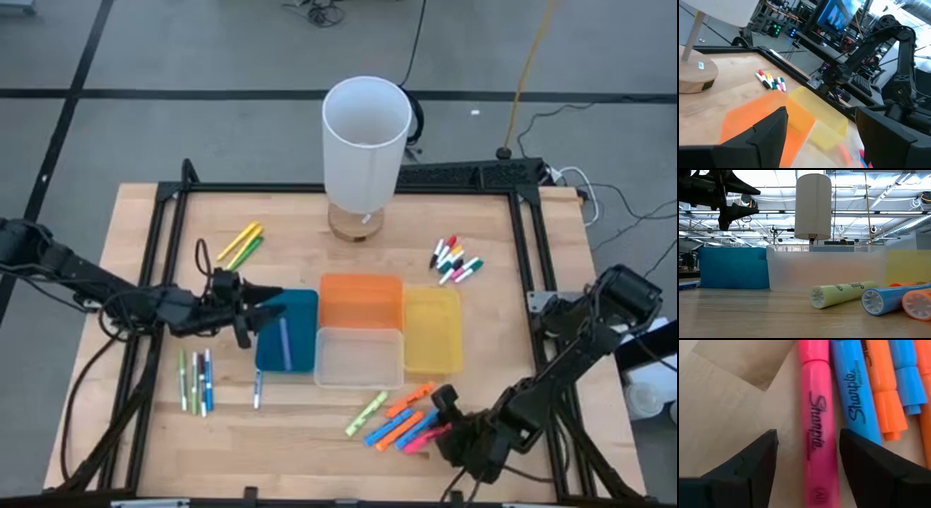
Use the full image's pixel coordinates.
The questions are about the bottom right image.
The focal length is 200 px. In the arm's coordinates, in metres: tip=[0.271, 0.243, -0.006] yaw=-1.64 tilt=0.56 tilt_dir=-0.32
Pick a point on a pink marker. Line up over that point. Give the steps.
Pink marker: at (818, 420)
Where the gripper would land: (806, 436)
Offset right in the image ≈ 0.002 m
Offset up in the image ≈ 0.008 m
Image right, in the arm's axes = (cos(yaw), sin(yaw)) = (cos(-1.64), sin(-1.64)) = (-0.069, -0.998)
Image up, in the arm's axes = (-sin(yaw), cos(yaw)) = (0.998, -0.069)
Move = offset right × image right + offset up × image up = 0.002 × (-0.069, -0.998) + 0.008 × (0.998, -0.069) = (0.008, -0.003) m
Goal = tip + move = (0.271, 0.243) + (0.008, -0.003) = (0.279, 0.240) m
Length of the move = √(0.008² + (-0.003)²) = 0.009 m
Lined up already (within 0.02 m)? 0.009 < 0.02, so yes
